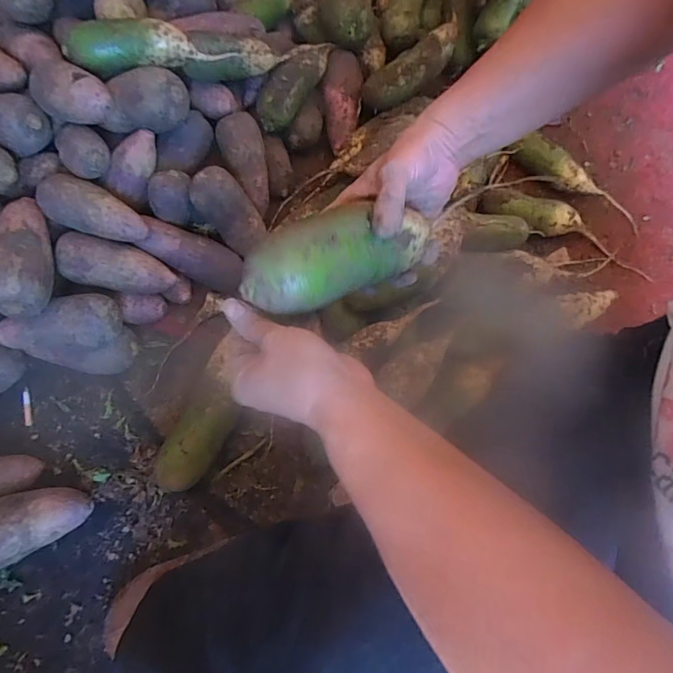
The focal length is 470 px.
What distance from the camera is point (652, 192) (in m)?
0.796

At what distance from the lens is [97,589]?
61.7cm

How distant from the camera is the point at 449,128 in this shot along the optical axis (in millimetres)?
352

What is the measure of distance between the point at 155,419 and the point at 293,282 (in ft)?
1.593

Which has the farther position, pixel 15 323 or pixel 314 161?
pixel 314 161

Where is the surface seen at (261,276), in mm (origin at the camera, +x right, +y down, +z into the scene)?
(-47, -38, 294)

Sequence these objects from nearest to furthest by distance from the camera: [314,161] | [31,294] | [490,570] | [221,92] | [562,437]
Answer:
[490,570]
[31,294]
[562,437]
[221,92]
[314,161]

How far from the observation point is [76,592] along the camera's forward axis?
0.616 m

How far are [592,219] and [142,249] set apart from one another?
70.9 cm

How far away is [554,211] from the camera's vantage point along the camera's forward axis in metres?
0.723

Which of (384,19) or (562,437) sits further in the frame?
(384,19)

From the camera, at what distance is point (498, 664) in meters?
0.173

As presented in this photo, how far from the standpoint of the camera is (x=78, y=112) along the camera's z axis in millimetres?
591

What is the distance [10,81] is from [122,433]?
0.511m

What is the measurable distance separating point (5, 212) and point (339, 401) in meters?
0.560

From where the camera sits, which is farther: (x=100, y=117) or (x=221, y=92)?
(x=221, y=92)

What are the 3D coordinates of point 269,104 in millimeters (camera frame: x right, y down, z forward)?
(-105, -363, 730)

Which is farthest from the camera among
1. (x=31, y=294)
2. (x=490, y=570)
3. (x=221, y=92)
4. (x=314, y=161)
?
(x=314, y=161)

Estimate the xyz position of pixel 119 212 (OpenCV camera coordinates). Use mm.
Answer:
(-284, -163, 611)

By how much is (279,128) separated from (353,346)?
382mm

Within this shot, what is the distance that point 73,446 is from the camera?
67.7cm

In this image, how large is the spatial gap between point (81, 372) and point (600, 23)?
71.6cm

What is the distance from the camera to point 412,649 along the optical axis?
21.0cm
